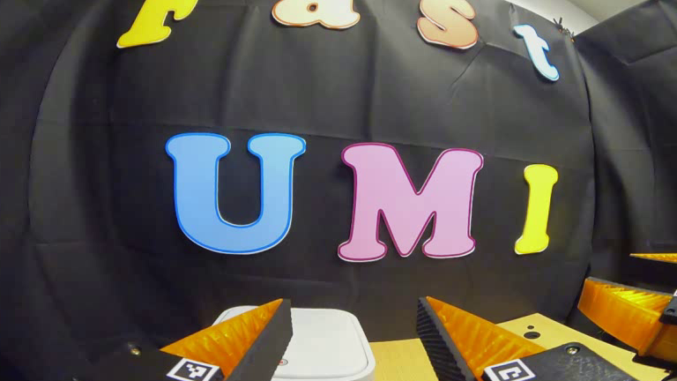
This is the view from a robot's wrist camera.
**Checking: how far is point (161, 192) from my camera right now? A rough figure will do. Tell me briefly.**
About 23 inches.

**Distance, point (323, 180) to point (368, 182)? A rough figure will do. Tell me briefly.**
About 4 inches, straight-line.

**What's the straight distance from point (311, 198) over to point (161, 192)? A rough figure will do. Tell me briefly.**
Estimated: 15 inches.

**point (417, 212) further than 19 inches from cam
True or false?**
True.

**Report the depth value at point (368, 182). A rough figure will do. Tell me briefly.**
It's about 26 inches away.

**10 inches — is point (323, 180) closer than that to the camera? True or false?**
False.

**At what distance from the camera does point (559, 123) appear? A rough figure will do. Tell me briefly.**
It's about 26 inches away.

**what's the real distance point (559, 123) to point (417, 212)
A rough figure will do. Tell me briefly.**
About 23 inches, straight-line.

